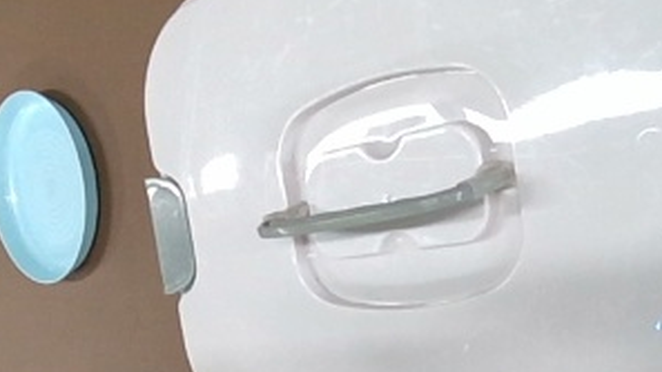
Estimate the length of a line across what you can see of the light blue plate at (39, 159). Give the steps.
Physical span ≈ 18.1 cm
Opposite edges: (42, 96), (42, 281)
Span in the image = 281 - 96 = 185 px
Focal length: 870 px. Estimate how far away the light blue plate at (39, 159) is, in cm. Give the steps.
Distance from the camera = focal length × physical span / span in the image = 870 × 18.1 / 185 = 85.1 cm
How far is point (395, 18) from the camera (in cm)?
35.4
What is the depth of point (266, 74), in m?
0.41
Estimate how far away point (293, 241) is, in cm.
41.3
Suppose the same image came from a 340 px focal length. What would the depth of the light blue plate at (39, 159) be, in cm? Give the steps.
Distance from the camera = focal length × physical span / span in the image = 340 × 18.1 / 185 = 33.3 cm
